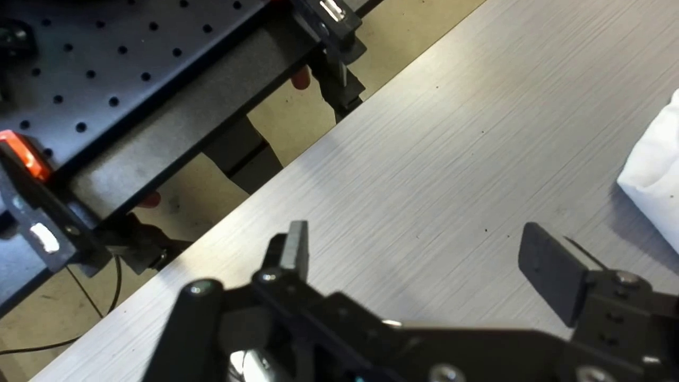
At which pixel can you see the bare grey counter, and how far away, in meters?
[451,175], 0.297 meters

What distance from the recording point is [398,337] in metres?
0.085

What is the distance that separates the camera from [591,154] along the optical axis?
298 millimetres

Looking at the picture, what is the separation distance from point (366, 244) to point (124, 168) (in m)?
0.173

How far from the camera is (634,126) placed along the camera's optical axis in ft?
0.991

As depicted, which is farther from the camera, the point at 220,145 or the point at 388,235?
the point at 220,145

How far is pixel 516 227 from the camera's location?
0.289m

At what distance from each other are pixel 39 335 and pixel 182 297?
1.423m

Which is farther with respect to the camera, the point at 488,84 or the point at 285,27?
the point at 488,84

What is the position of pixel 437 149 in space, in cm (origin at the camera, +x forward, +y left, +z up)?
(30.0, -7.6, 3.2)

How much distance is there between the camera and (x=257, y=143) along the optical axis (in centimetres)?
56.6

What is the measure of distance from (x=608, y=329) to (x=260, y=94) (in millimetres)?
236

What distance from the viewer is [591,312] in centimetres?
9.3

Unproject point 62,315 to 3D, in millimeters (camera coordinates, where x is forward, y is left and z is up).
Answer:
(1179, 836, -376)

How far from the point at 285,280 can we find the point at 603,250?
270 millimetres

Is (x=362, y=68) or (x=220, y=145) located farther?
(x=362, y=68)

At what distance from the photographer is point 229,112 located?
0.860ft

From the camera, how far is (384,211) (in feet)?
0.959
